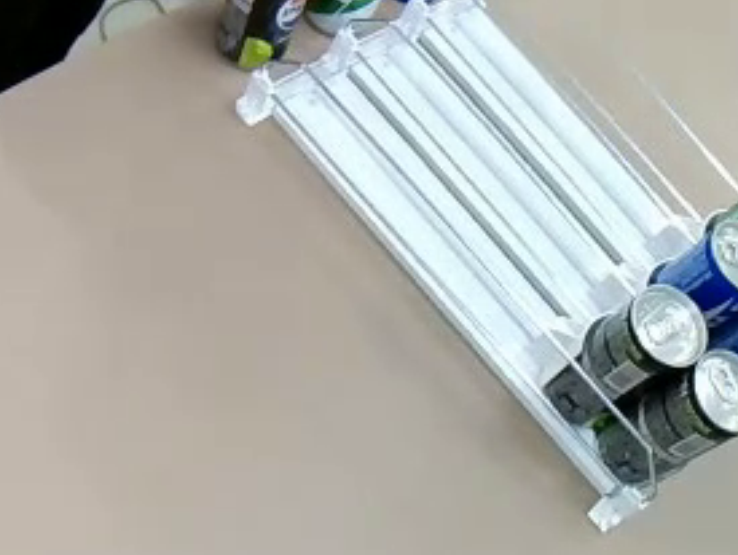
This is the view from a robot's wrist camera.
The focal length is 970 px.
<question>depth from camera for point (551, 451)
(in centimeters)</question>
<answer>Estimated at 62.2 centimeters.</answer>
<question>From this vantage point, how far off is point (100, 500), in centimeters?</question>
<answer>Close to 52.0 centimeters.</answer>
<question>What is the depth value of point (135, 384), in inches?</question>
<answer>Depth: 21.9 inches.</answer>
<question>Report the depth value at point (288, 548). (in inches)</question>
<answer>About 21.3 inches.</answer>
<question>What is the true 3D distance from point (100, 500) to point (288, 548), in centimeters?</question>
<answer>I'd say 11.1 centimeters.</answer>
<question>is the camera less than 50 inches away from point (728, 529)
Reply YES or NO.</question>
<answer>YES</answer>
